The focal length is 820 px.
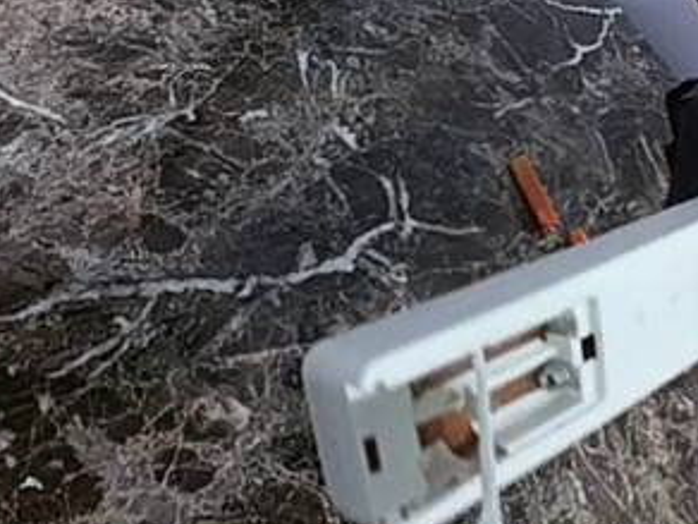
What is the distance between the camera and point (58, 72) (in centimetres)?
29.7

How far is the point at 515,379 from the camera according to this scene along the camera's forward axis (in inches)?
6.21

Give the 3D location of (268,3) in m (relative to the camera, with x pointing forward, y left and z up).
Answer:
(0.387, 0.041, 0.125)

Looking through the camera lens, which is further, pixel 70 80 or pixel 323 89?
pixel 323 89

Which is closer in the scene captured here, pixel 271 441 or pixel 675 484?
pixel 271 441

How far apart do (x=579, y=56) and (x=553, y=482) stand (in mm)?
335

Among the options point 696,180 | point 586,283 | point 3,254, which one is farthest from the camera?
point 3,254

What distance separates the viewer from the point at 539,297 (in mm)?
154

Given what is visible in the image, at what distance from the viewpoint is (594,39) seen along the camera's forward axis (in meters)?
0.57

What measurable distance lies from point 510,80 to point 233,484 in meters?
0.31

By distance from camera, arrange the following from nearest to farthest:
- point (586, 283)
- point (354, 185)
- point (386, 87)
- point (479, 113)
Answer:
point (586, 283) < point (354, 185) < point (386, 87) < point (479, 113)

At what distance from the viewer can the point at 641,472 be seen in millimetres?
349

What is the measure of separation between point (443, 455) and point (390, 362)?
0.02 m

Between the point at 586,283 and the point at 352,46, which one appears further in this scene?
the point at 352,46

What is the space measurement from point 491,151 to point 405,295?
0.410ft

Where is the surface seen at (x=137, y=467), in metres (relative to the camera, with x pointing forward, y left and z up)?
(0.237, 0.064, -0.061)

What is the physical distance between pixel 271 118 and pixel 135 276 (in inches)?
4.21

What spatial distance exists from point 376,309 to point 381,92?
12.7 centimetres

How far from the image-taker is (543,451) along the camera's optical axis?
6.25 inches

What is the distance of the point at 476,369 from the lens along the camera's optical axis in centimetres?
14.6

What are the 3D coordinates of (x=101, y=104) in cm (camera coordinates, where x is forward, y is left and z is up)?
(30.0, 9.5, 5.8)

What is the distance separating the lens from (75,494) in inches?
8.75

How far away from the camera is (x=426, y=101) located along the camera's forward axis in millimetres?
413
